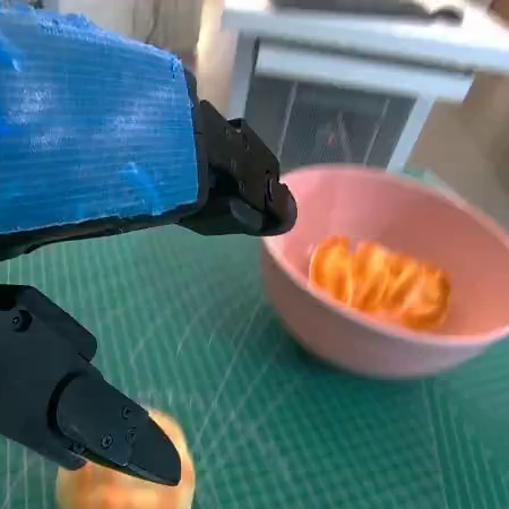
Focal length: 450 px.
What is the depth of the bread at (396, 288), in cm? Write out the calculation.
Physical size ~ 10.9 cm
Opposite edges: (310, 259), (447, 306)
Size in pixels = sqrt((447 - 310)**2 + (306 - 259)**2) = 145 px
Depth = focal length * physical size / size in pixels = 450 * 10.9 / 145 = 33.8 cm
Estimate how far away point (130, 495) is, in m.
0.198
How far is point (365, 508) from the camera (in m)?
0.266
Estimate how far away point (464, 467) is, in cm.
29.2
